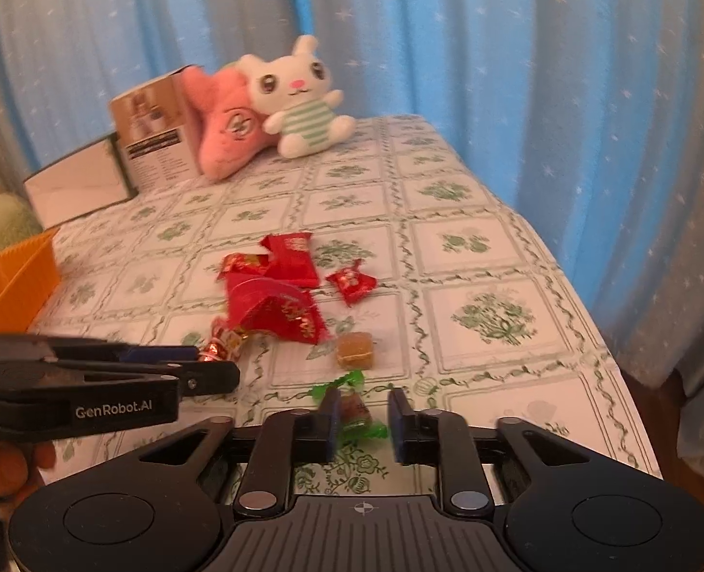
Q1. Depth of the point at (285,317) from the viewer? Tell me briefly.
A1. I'd estimate 218 millimetres.

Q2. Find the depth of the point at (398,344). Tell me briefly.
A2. 217 millimetres or so.

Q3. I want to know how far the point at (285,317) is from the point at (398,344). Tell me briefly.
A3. Around 71 millimetres.

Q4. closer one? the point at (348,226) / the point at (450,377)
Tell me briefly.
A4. The point at (450,377) is nearer.

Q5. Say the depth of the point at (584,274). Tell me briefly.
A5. I'd estimate 829 millimetres.

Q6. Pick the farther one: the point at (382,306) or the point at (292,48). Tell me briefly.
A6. The point at (292,48).

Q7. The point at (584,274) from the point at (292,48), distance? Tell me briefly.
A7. I'd say 885 millimetres.

